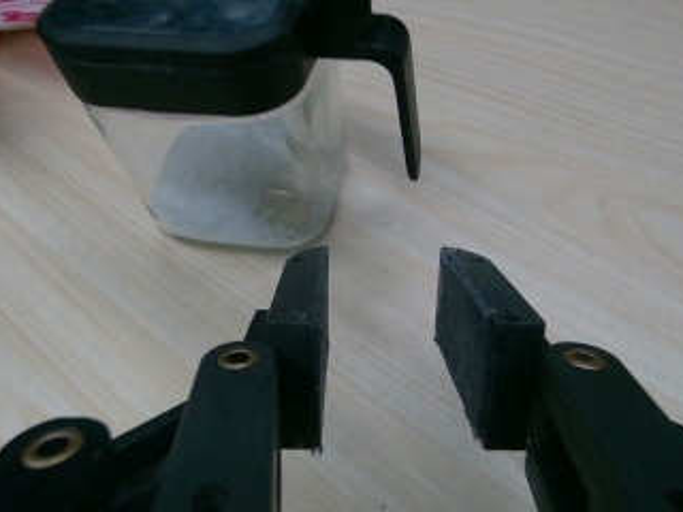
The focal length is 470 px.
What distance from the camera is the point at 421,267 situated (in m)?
0.173

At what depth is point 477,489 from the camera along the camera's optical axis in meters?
0.128

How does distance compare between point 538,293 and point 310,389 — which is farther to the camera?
point 538,293

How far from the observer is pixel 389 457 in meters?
0.135

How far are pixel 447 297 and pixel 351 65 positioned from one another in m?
0.197

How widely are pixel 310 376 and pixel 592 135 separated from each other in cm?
19.5

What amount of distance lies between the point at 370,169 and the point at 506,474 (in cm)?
12.9

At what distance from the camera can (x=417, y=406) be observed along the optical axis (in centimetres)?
14.3

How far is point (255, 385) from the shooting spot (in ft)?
0.208

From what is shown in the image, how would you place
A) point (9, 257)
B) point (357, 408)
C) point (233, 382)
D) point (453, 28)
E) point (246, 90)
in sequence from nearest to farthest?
point (233, 382) < point (246, 90) < point (357, 408) < point (9, 257) < point (453, 28)

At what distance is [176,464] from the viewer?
0.164 feet

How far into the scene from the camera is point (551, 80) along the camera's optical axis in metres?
0.234

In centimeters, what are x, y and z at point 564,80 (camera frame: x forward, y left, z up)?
(23.4, -11.4, 9.0)

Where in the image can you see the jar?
(235, 161)

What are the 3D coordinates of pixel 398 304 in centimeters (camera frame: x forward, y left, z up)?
(16.5, -2.0, -1.7)

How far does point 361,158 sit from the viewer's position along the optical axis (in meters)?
0.209

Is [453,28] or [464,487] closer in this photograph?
[464,487]

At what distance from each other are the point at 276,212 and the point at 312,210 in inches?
0.54
